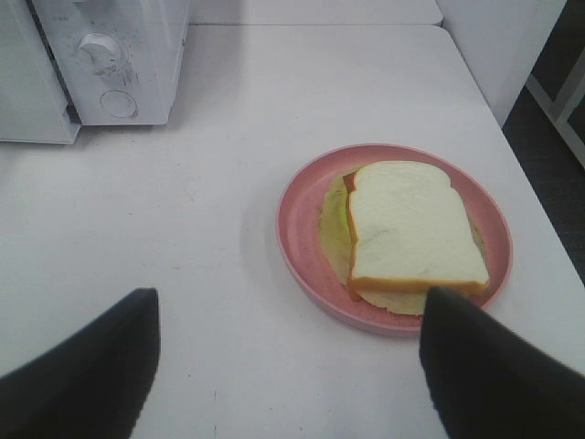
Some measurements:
At which pixel can you see a pink round plate, and how far away, in centimetres? (Use "N/A" if it's out of view.) -> 301,230, 43.2 centimeters
